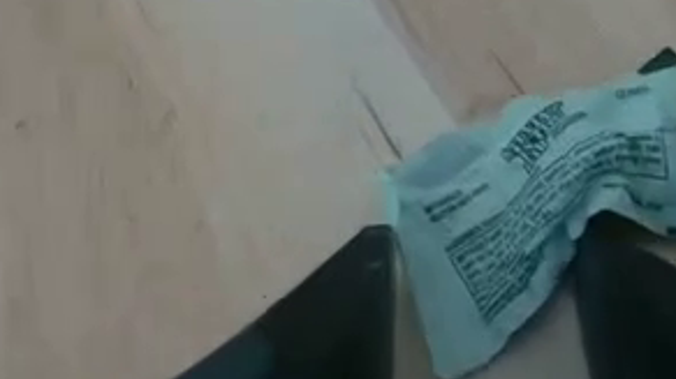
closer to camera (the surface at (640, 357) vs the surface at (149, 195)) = surface at (640, 357)
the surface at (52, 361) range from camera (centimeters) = 11
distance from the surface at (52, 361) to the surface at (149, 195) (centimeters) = 3
